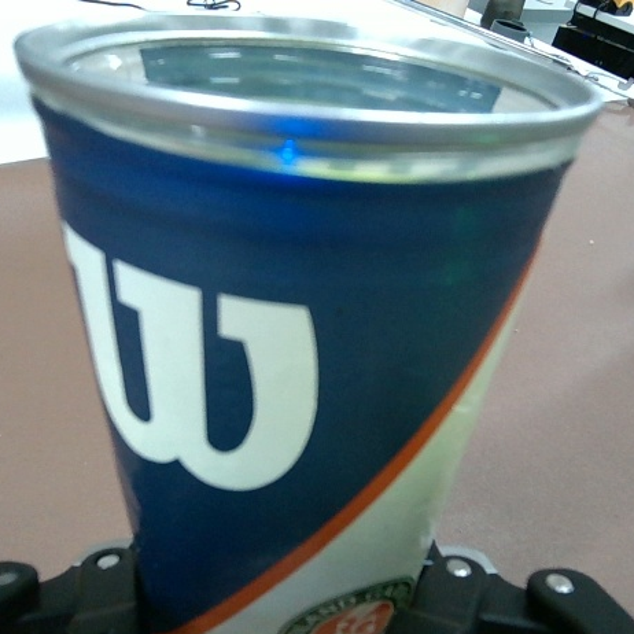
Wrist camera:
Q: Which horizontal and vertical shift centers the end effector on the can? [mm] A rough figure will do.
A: right: 9, up: 86
